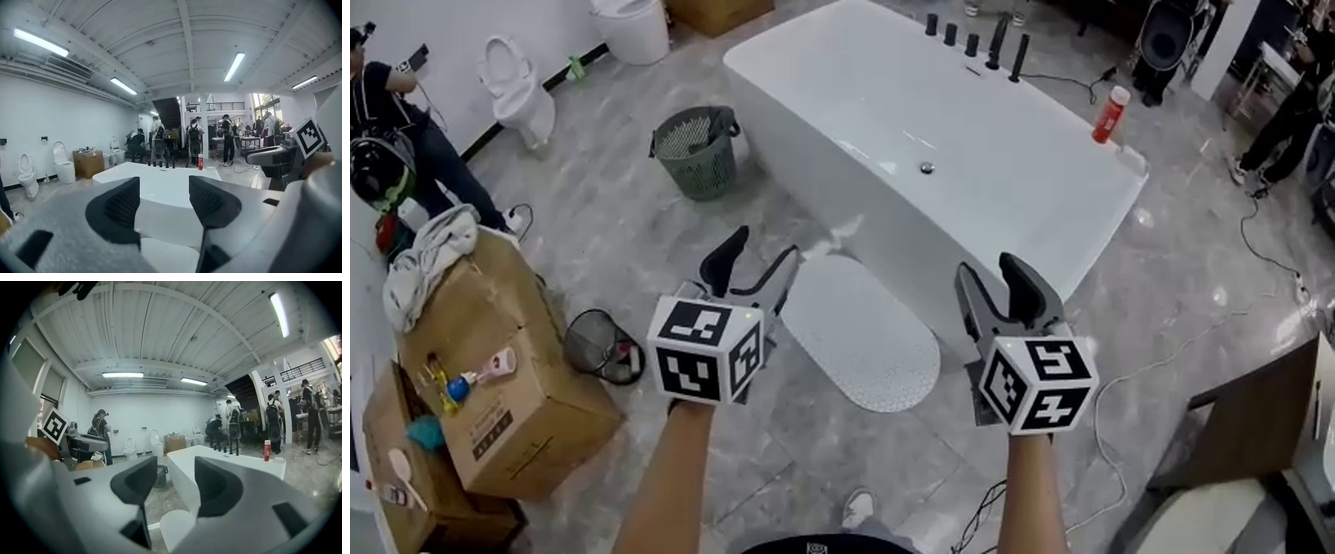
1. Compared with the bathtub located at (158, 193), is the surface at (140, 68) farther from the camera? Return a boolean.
True
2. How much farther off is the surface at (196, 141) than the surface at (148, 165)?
122 cm
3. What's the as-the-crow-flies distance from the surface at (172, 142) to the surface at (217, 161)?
189 cm
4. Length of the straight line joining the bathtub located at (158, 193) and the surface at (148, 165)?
72 cm
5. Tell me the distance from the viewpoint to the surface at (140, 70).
217 cm
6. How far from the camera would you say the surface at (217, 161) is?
304 cm
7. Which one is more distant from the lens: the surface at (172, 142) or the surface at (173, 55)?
The surface at (172, 142)
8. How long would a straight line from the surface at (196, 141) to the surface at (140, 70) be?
264 cm
